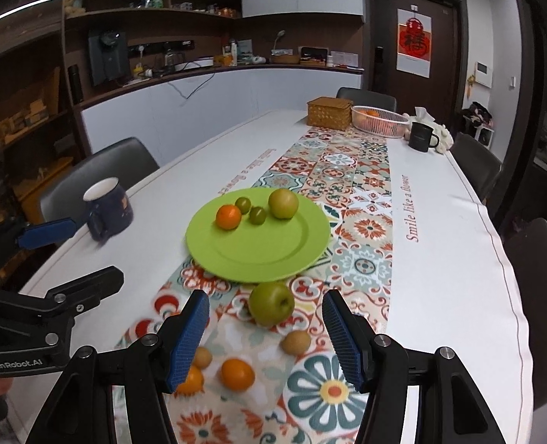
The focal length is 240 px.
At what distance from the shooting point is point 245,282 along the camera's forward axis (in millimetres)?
274

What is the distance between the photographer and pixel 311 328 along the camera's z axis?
0.801ft

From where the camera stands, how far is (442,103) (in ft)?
5.328

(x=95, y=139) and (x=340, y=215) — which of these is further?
(x=95, y=139)

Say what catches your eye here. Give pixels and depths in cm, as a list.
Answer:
- kiwi (296, 342): 21.1 cm
- green apple (271, 302): 22.5 cm

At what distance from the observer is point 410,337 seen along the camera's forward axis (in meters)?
0.223

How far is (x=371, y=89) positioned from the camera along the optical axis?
1.815m

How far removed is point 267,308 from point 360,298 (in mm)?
126

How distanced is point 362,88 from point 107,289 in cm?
207.5

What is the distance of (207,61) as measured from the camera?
1.194 meters

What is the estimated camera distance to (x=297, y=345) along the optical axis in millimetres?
210

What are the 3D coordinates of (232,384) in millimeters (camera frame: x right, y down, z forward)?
(-37, 148, 177)

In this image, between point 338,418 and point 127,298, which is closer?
point 338,418

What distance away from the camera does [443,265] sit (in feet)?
1.013

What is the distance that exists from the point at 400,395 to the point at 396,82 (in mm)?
2439

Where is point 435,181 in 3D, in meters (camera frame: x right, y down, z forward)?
(0.449, -0.117, 0.539)

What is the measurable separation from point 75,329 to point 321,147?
2.401ft

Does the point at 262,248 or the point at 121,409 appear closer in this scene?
the point at 121,409
